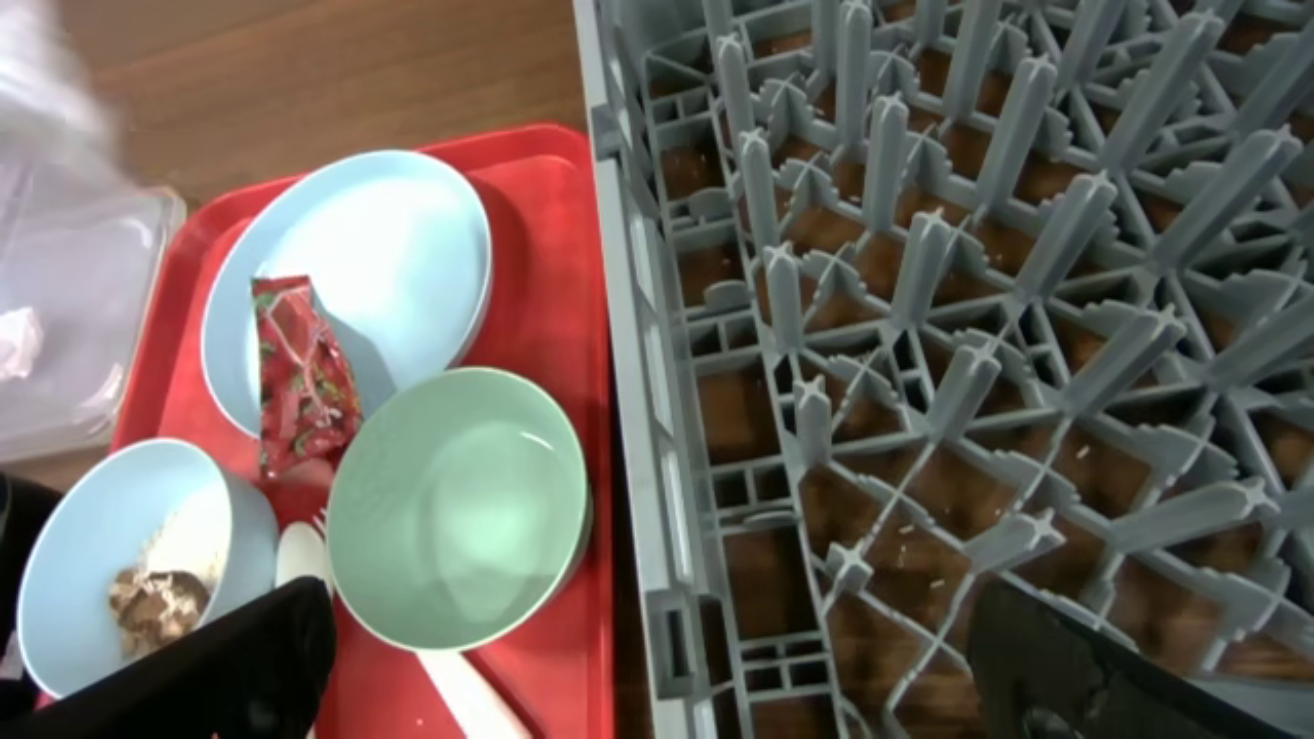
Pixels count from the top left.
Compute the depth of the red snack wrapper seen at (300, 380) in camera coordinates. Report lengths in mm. 343 mm
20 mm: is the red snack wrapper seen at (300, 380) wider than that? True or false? true
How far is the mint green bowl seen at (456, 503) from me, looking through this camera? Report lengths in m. 0.324 m
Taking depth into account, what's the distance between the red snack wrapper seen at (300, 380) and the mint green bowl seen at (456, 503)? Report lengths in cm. 10.7 cm
